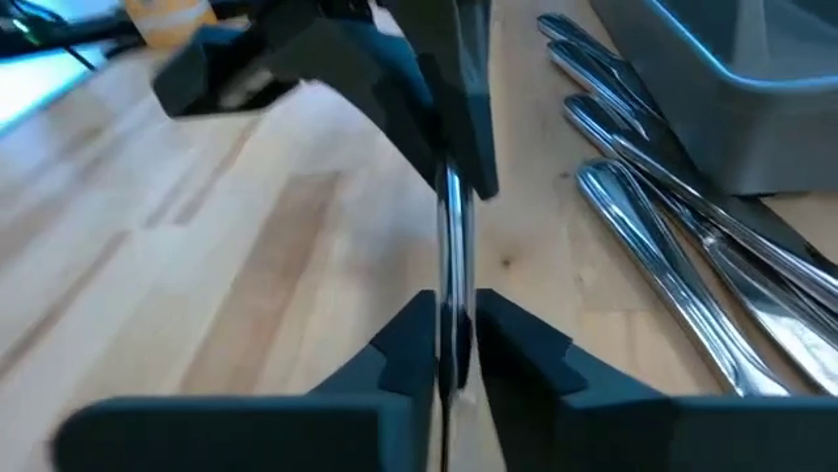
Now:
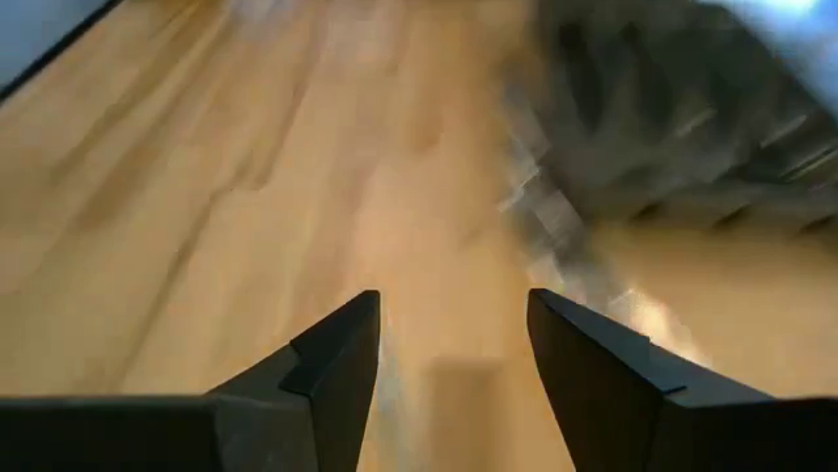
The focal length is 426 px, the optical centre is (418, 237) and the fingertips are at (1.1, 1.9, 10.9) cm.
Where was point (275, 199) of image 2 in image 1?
[197, 231]
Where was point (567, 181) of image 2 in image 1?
[694, 119]
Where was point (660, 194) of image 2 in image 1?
out of view
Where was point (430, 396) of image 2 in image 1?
out of view
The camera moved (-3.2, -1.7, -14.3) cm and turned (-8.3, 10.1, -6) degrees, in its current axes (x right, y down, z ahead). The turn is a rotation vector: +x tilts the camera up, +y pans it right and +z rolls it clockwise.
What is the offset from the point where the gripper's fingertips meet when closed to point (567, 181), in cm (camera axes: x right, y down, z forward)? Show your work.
In image 1: (694, 119)
Lens distortion: small
With the camera's turn undone = (694, 119) rotated by (8.3, -10.1, 6) degrees = (620, 89)
Shift in y = 89 − 181 = -92 px
Pixels from centre = 89 − 237 = -148 px
Depth = (focal length × move down − pixels from centre × move ahead) ÷ shift = (426 × (-1.7) − (-148) × (-14.3)) ÷ (-92) = (-724.2 − 2116.4) ÷ (-92) = -2840.6 ÷ (-92) = 30.9 cm
Right of the camera = (x − centre x) × depth ÷ focal length = (567 − 418) × 30.9 ÷ 426 = 10.8 cm
Down from the camera = (y − centre y) × depth ÷ focal length = (181 − 237) × 30.9 ÷ 426 = -4.1 cm
Offset = (right, down, depth) − fingertips = (10.8, -4.1, 30.9) − (1.1, 1.9, 10.9) = (9.7, -6.0, 20.0) cm
Between the fingers? no
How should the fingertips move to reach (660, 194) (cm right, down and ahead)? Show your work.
In image 1: out of view, so can't triangulate
Depth ≈ 27.6 cm
Right of the camera = (x − centre x) × depth ÷ focal length = (660 − 418) × 27.6 ÷ 426 = 15.7 cm
Down from the camera = (y − centre y) × depth ÷ focal length = (194 − 237) × 27.6 ÷ 426 = -2.8 cm
Offset = (right, down, depth) − fingertips = (15.7, -2.8, 27.6) − (1.1, 1.9, 10.9) = (14.6, -4.7, 16.7) cm
Between the fingers? no
